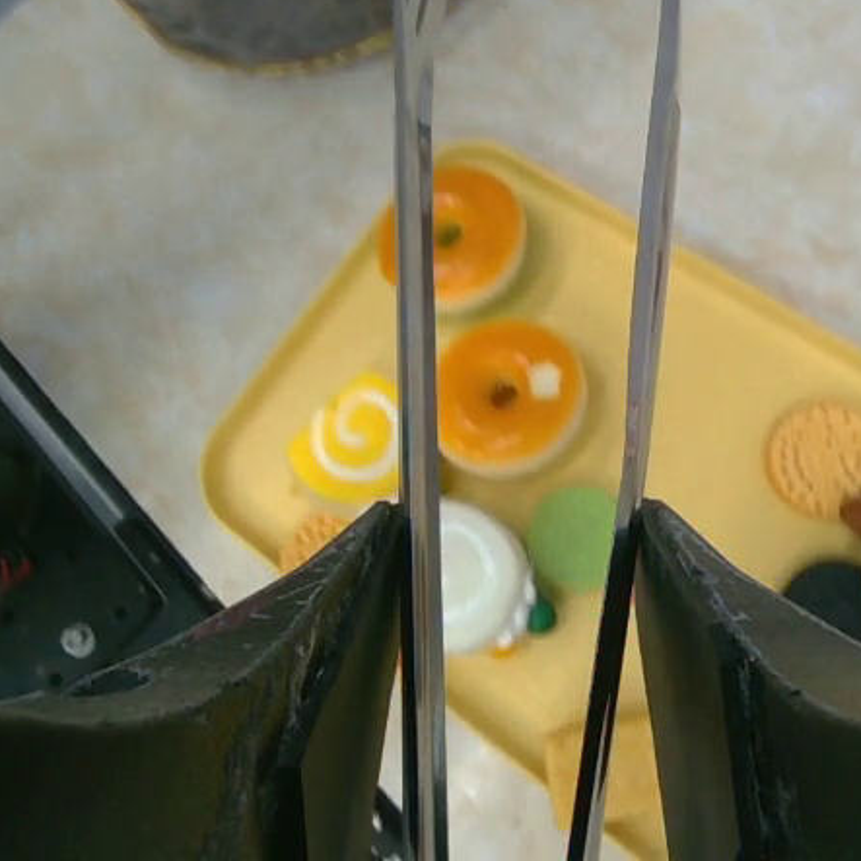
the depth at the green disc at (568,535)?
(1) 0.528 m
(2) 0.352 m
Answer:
2
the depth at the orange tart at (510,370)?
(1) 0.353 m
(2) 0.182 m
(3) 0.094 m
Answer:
1
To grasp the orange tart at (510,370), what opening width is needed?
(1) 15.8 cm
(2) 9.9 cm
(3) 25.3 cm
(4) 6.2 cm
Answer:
4
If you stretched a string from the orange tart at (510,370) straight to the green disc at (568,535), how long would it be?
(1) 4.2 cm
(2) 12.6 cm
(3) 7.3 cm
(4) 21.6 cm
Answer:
3
